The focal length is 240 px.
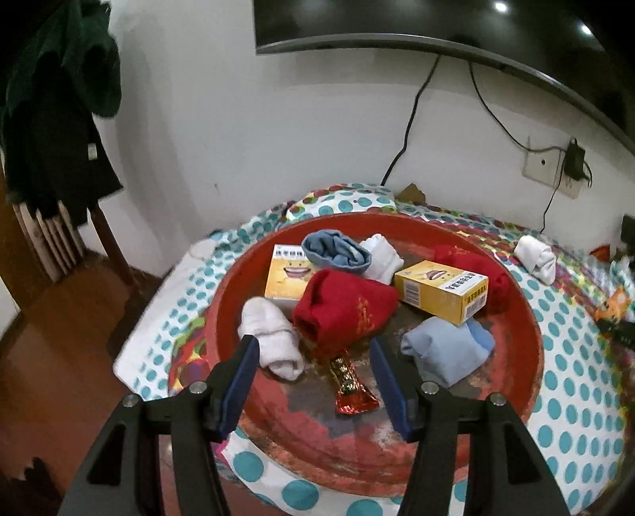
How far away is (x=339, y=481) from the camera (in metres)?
0.10

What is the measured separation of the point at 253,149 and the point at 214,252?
0.925 feet

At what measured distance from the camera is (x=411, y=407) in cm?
6.5

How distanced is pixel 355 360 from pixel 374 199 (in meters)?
0.29

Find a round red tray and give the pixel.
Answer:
(516, 357)

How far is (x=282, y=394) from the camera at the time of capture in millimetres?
178

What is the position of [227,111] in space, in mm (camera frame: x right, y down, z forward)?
(-207, -394, 467)

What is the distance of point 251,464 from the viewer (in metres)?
0.13

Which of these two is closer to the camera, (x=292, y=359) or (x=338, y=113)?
(x=292, y=359)

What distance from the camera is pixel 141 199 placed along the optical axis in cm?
79.1

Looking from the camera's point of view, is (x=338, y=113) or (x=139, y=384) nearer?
(x=139, y=384)

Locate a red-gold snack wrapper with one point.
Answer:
[349,385]

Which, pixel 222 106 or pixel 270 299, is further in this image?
pixel 222 106

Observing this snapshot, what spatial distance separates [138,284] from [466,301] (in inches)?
44.45

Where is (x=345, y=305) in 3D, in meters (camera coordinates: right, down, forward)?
(0.023, 0.022, 0.169)

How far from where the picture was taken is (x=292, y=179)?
0.54 meters

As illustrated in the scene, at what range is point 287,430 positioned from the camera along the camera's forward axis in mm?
154

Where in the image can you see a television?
(436, 24)

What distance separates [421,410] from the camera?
0.213 ft

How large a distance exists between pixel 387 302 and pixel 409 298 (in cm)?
3.8
